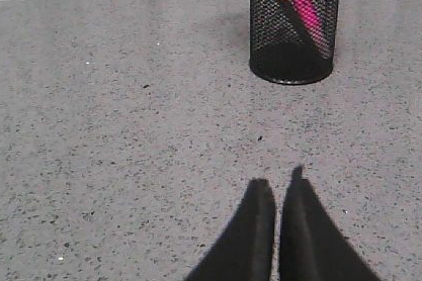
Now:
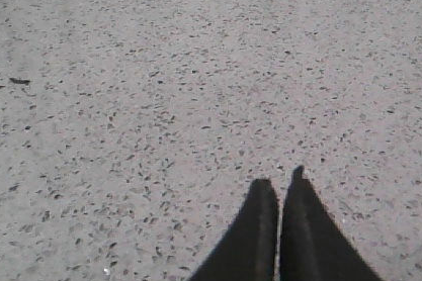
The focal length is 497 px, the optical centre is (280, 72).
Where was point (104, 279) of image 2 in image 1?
out of view
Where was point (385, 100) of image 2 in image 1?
[156, 274]
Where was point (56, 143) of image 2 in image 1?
out of view
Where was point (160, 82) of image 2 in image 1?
out of view
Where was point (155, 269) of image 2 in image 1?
out of view
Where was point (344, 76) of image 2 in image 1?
[121, 256]
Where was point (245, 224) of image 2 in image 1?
on the gripper
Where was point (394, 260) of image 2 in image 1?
out of view
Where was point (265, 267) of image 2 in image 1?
on the gripper
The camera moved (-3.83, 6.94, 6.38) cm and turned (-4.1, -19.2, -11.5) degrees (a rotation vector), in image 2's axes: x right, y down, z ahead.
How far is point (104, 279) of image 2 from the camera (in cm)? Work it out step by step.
Same point in image 1: out of view, so can't triangulate
Depth ≈ 14.8 cm
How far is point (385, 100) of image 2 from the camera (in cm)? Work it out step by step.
Same point in image 1: (156, 274)
Lens distortion: small
With the camera's turn undone = (156, 274) rotated by (4.1, 19.2, 11.5) degrees = (293, 216)
Shift in y = 216 - 100 = 116 px
Pixels from centre = 216 - 72 = 144 px
Depth = (focal length · move down - pixels from centre · move ahead) / shift = (497 · 6.94 - 144 · 6.38) / 116 = (3449.18 - 918.72) / 116 = 2530.46 / 116 = 21.8 cm
